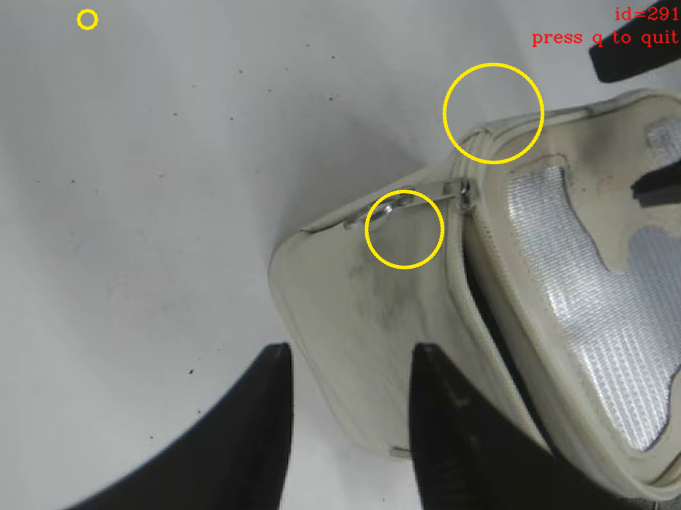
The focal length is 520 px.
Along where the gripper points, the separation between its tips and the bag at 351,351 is 10 centimetres.
